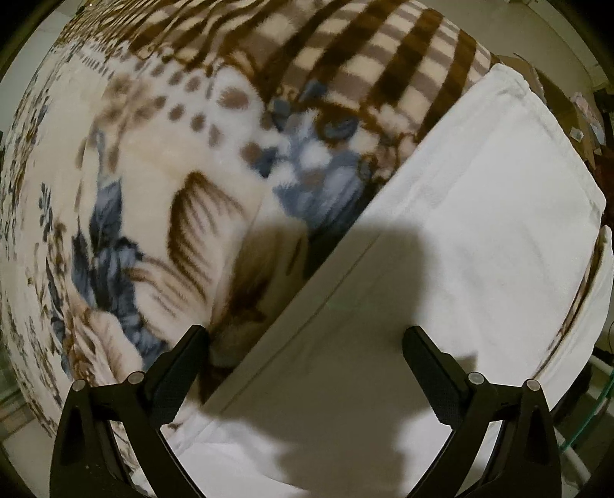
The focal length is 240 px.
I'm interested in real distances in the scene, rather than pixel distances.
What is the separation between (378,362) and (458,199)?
0.327ft

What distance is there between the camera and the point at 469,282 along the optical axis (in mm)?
108

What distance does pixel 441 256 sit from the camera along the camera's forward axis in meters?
0.11

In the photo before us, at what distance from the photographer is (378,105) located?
0.332 feet

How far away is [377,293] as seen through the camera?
0.11m

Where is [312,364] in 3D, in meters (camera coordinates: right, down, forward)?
(0.003, 0.054, 0.116)

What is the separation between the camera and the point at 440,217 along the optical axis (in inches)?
4.31

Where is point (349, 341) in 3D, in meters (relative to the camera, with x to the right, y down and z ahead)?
(0.021, 0.040, 0.114)

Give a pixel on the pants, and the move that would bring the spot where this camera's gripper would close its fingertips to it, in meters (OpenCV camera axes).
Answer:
[480,230], offset (0.098, -0.055, -0.021)

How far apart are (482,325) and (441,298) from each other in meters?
0.04

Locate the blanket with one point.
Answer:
(154,199)

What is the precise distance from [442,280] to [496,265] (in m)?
0.04

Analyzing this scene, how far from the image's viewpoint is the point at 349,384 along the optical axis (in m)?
0.12

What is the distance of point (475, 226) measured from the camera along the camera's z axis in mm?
108

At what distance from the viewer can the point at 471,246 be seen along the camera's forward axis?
0.357ft

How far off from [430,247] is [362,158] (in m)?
0.06

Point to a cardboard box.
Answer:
[557, 96]
